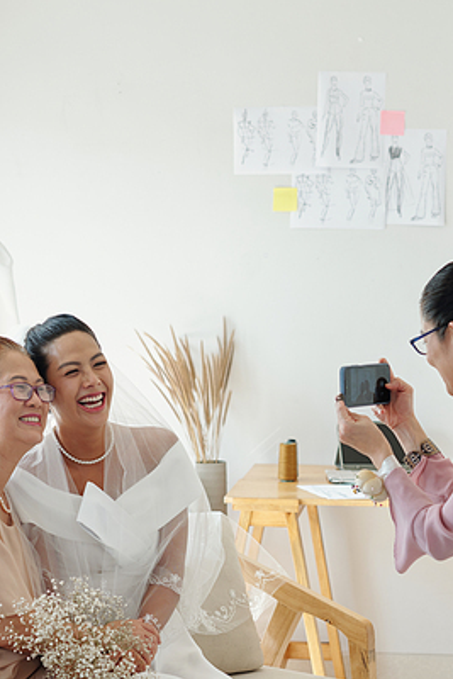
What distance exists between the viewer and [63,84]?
472 cm

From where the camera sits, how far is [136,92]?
4.67m

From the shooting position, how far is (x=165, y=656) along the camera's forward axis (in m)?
2.60

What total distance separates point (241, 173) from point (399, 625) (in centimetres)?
194

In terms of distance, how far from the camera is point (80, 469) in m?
2.74

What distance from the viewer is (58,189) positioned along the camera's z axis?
4.72m

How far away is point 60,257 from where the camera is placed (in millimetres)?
4715

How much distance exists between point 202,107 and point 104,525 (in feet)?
8.00

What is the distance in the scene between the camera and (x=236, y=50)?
4.60 meters

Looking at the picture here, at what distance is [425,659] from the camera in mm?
4452

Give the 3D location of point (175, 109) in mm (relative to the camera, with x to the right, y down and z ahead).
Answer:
(-203, -926, 4644)

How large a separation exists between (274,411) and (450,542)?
2.60 m

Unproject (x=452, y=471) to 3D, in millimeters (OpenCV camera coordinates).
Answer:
(467, 272, 2290)

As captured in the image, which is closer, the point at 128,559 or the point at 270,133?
the point at 128,559

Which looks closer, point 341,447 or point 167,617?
point 167,617

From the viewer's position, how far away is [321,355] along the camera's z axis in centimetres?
455

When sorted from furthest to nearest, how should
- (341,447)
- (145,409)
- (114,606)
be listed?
(341,447), (145,409), (114,606)

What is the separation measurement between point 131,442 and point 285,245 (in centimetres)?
196

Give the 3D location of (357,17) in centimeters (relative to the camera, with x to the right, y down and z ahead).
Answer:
(52, -127, 453)

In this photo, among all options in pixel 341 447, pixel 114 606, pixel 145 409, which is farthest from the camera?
pixel 341 447

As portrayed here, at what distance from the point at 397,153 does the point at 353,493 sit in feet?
4.66

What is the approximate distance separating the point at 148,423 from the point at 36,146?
2.20 m

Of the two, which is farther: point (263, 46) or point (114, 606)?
point (263, 46)
